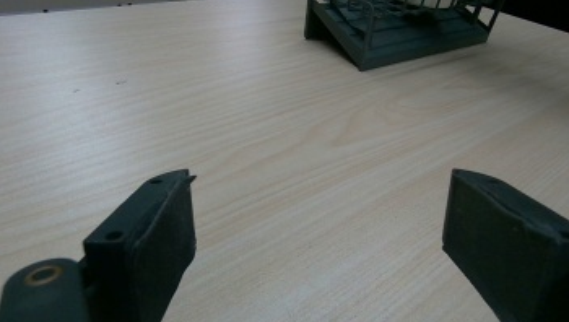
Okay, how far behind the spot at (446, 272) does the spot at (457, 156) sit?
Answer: Approx. 9.4 cm
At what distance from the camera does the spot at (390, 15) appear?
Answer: Approx. 46.3 cm
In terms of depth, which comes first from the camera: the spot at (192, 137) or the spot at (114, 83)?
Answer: The spot at (192, 137)
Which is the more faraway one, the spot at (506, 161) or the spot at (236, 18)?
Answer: The spot at (236, 18)
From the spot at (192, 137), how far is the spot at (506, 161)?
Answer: Approx. 25.7 cm
